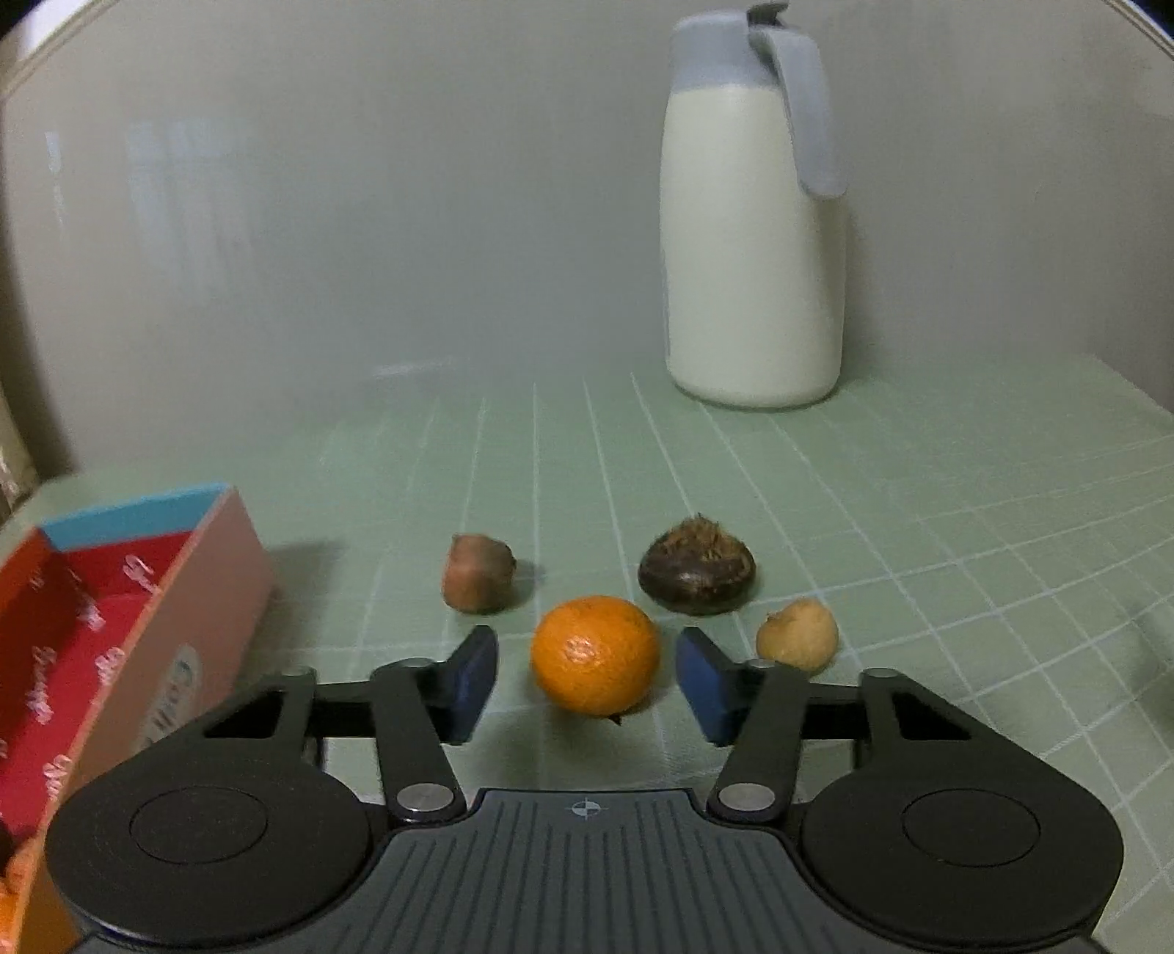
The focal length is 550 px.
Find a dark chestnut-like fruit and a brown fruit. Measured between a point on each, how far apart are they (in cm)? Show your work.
Dark chestnut-like fruit: at (695, 573), depth: about 19.0 cm
Brown fruit: at (478, 581), depth: about 19.7 cm
Gap in the image plane: about 7.8 cm
Depth gap = 19.7 - 19.0 = 0.7 cm
Straight-line distance = sqrt(gap in the image plane^2 + depth gap^2) = sqrt(7.8^2 + 0.7^2) = 7.8 cm
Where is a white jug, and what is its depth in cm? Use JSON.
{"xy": [748, 243], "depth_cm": 28.2}
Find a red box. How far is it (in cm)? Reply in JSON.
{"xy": [213, 587], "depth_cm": 17.8}
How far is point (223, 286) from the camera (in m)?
0.387
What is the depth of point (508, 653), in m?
0.193
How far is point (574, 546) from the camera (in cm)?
24.5
